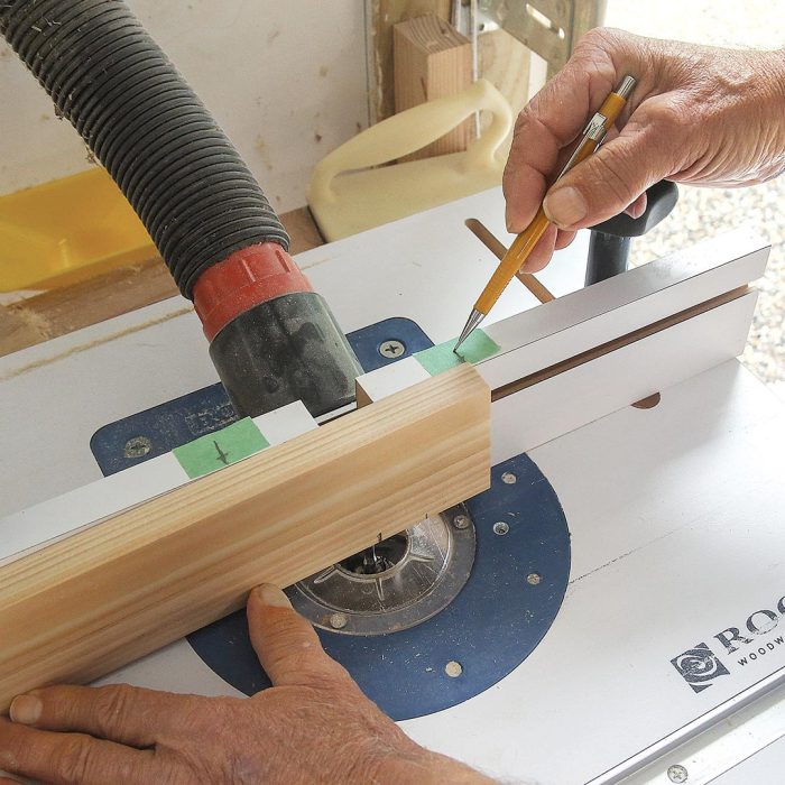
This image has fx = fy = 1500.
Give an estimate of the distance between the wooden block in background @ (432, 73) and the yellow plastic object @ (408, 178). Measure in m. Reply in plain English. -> In the real scene, the wooden block in background @ (432, 73) and the yellow plastic object @ (408, 178) are separated by 0.079 m, point to point.
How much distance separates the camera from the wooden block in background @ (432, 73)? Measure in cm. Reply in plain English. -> In camera coordinates, the wooden block in background @ (432, 73) has a depth of 110.4 cm.
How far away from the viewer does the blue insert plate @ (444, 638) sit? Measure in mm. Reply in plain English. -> The estimated depth of the blue insert plate @ (444, 638) from the camera is 721 mm.
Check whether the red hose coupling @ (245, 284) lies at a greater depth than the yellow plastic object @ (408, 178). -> Nope
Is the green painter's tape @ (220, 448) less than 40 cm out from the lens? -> Nope
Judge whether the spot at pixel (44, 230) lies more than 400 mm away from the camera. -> Yep
